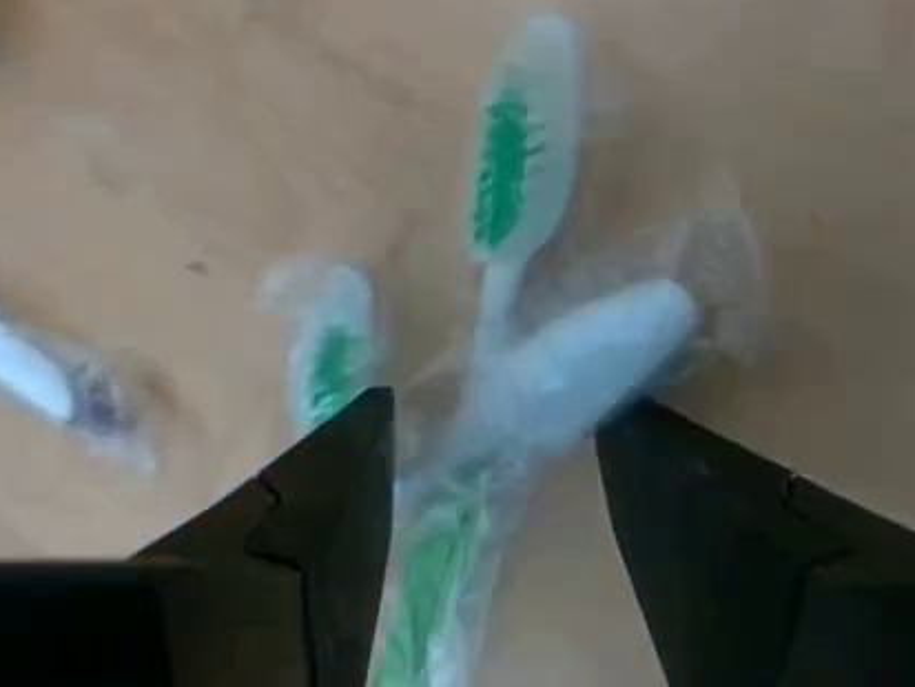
Prompt: Looking at the toothbrush at [526, 158], how wide is it?
Response: Roughly 0.013 m.

Prompt: Roughly how long would you say the toothbrush at [526, 158] is?
Response: Roughly 0.047 m.

Prompt: In this picture, how far from the camera is the toothbrush at [526, 158]?
Response: Roughly 0.097 m.

